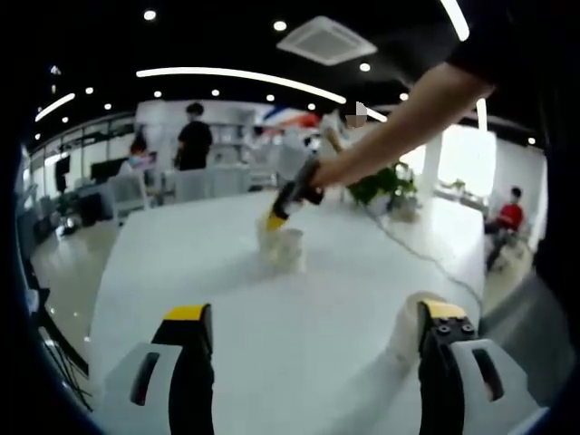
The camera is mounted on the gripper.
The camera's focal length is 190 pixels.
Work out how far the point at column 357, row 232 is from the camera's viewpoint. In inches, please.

approx. 26.8 inches

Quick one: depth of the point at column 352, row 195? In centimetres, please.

approx. 90.4 centimetres

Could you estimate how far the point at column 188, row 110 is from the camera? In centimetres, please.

approx. 175.2 centimetres

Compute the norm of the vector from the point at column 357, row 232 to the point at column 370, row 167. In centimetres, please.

approx. 40.4 centimetres

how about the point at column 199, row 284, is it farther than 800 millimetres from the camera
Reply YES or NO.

NO

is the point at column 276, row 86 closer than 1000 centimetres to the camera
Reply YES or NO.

YES

